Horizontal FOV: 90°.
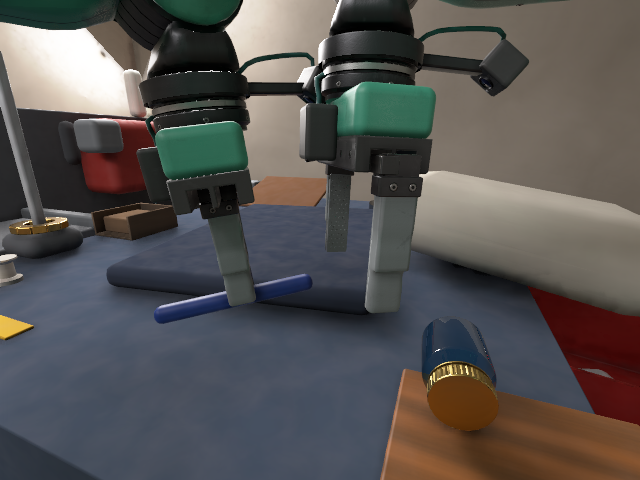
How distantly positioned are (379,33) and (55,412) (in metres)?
0.45

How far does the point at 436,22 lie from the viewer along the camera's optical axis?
1717mm

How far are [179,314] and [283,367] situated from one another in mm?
181

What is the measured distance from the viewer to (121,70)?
2410 millimetres

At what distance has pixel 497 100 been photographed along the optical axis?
1713 mm

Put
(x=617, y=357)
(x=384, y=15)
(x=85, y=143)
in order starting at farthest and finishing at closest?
(x=85, y=143) > (x=617, y=357) > (x=384, y=15)

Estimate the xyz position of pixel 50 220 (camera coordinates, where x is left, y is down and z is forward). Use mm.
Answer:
(682, -49, 803)

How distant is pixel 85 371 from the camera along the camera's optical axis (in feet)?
1.25

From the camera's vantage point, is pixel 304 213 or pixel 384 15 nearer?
pixel 384 15

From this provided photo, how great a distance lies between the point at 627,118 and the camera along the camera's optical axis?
5.059 ft

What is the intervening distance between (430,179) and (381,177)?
516 mm

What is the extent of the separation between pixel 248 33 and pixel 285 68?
352 millimetres

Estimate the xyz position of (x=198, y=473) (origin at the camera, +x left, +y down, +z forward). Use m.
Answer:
(0.101, 0.194, 0.264)

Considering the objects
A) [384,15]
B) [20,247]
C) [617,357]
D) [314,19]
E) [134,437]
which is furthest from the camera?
[314,19]

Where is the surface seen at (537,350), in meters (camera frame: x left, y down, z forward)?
(-0.287, 0.146, 0.418)

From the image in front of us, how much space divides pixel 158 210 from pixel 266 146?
4.787 ft

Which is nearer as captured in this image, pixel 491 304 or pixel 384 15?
pixel 384 15

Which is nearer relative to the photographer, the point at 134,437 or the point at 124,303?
the point at 134,437

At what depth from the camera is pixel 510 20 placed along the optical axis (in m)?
1.60

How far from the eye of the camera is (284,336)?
17.70 inches

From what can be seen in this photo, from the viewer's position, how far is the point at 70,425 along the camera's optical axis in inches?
12.15

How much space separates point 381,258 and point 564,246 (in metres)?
0.49

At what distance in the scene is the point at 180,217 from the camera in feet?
3.82
